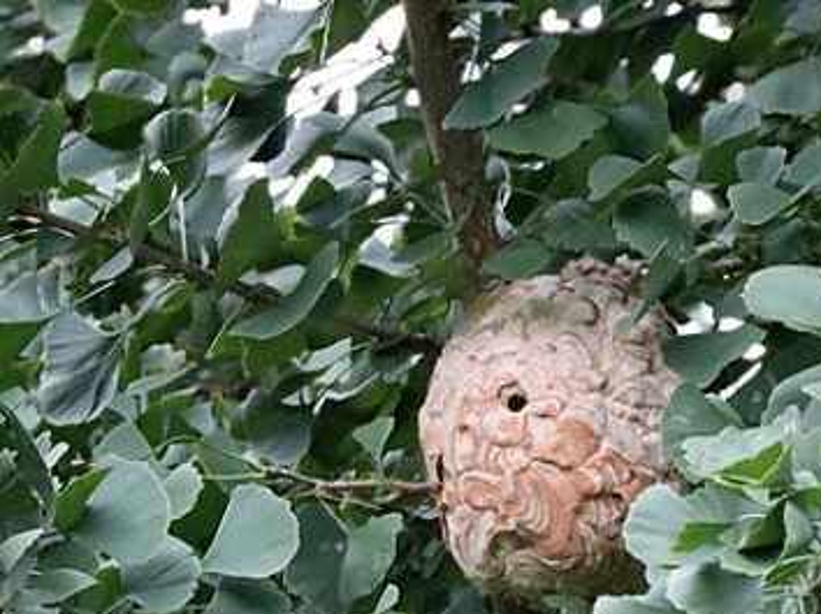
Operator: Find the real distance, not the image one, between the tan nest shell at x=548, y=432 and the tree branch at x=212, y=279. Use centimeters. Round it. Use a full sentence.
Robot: The straight-line distance between the tan nest shell at x=548, y=432 and the tree branch at x=212, y=279 is 23 centimetres.
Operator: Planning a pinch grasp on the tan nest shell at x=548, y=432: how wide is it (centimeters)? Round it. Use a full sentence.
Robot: In reality, the tan nest shell at x=548, y=432 is 15 centimetres wide.
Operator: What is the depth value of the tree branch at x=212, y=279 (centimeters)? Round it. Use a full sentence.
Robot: The tree branch at x=212, y=279 appears at a camera distance of 212 centimetres.
